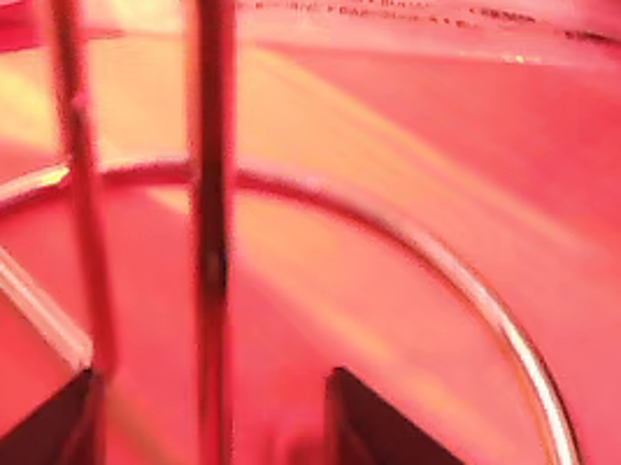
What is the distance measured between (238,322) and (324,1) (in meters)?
0.096

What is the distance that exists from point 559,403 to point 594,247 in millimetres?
38

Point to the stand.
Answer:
[208,38]

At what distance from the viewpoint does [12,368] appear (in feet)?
0.600

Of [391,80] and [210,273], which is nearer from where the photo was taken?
[210,273]

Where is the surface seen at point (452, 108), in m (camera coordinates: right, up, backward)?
(0.031, 0.027, -0.233)

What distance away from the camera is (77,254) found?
0.656ft

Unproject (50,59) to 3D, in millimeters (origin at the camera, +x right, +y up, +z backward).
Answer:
(-59, 39, -232)

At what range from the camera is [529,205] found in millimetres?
216

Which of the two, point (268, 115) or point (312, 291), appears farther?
point (268, 115)

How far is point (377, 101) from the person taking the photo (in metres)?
0.233

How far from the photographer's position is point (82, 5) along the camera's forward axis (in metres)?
0.247

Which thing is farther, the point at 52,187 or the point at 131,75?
the point at 131,75

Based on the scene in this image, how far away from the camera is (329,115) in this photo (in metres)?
0.229

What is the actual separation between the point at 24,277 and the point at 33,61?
62mm

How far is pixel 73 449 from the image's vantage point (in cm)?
10.7

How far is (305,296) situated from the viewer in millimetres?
197
